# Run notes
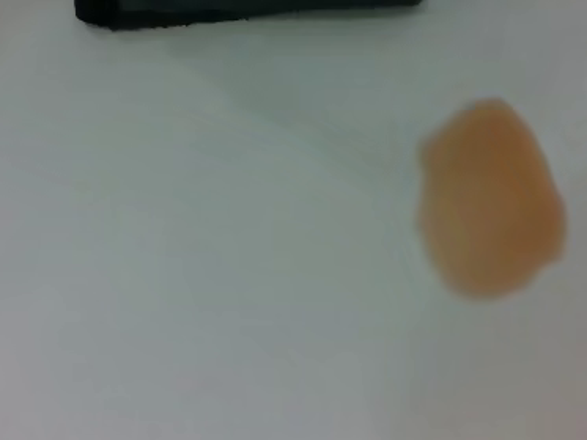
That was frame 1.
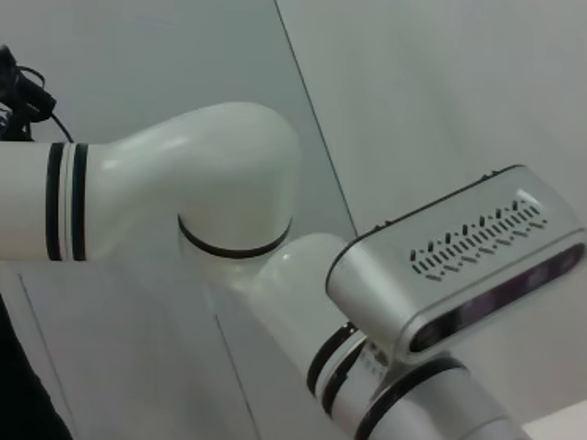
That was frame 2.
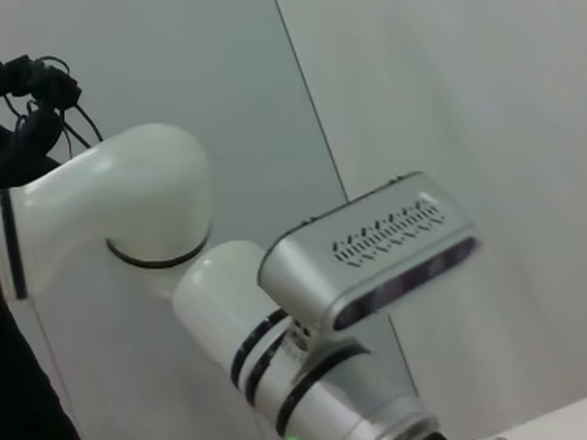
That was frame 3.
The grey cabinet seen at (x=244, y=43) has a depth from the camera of two thousand eighty-two millimetres.
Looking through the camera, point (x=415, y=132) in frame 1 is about two hundred sixty-two millimetres away.
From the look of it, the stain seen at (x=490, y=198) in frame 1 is two hundred fifty-two millimetres from the camera.
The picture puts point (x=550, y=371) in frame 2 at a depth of one thousand five hundred sixty millimetres.
